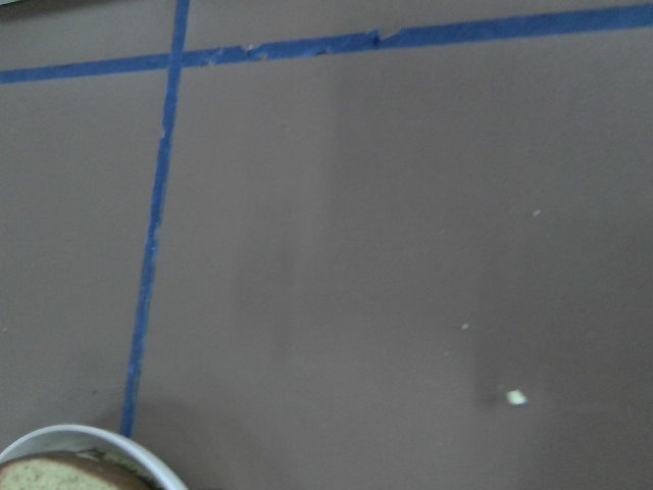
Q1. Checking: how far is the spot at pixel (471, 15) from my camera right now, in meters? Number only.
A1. 0.225

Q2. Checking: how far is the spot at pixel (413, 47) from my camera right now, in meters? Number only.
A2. 0.235

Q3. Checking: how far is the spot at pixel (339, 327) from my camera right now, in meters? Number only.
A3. 0.238

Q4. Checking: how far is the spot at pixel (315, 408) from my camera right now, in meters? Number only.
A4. 0.239

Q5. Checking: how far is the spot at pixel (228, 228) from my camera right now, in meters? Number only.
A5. 0.268

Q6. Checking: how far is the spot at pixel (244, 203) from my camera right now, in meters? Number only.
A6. 0.265

